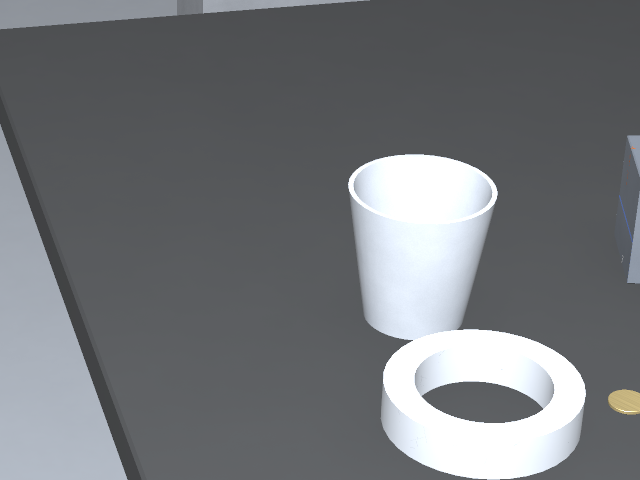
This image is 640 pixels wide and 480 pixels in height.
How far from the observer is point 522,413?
1076mm

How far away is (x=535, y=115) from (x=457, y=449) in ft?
1.479

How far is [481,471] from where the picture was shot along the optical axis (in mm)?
1019

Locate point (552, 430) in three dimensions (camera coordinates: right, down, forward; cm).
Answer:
(12.2, 10.0, 102.1)

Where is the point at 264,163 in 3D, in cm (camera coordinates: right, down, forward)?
(-3.8, -5.2, 132.7)

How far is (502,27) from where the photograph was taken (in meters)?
1.551

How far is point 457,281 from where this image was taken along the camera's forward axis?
3.673 ft

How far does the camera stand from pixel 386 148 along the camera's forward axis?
4.445ft

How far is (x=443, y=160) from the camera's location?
115.6 centimetres

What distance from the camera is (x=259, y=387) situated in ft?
3.570

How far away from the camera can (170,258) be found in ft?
3.968

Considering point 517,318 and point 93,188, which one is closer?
point 517,318

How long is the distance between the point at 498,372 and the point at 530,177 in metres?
0.260

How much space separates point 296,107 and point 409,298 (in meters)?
0.322

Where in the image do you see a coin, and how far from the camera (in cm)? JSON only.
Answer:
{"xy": [625, 401], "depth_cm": 108.7}

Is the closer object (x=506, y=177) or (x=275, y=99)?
(x=506, y=177)

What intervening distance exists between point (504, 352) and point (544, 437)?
83 mm

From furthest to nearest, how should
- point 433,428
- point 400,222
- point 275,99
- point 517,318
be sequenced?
point 275,99 > point 517,318 > point 400,222 > point 433,428
